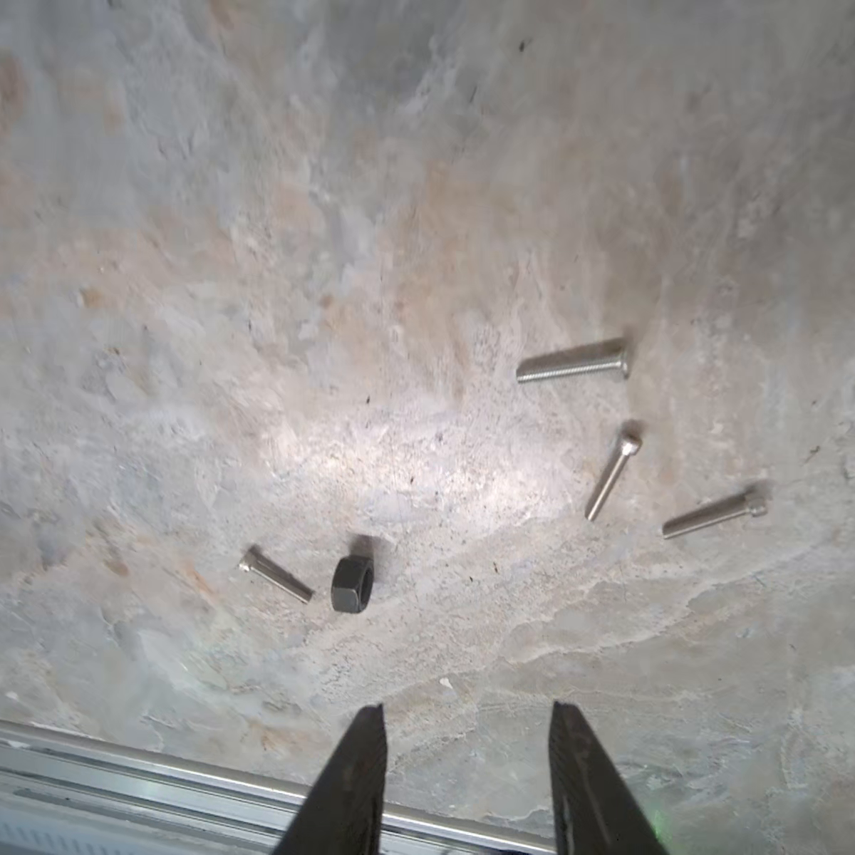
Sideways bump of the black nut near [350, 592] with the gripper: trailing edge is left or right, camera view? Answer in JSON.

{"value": "right"}

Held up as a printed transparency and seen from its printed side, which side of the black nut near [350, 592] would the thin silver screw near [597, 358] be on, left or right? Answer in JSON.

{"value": "right"}

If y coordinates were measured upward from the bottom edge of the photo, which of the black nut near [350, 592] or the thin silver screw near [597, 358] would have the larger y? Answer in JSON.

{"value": "the thin silver screw"}

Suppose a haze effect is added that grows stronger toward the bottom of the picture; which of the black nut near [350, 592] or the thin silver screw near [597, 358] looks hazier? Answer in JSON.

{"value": "the black nut"}

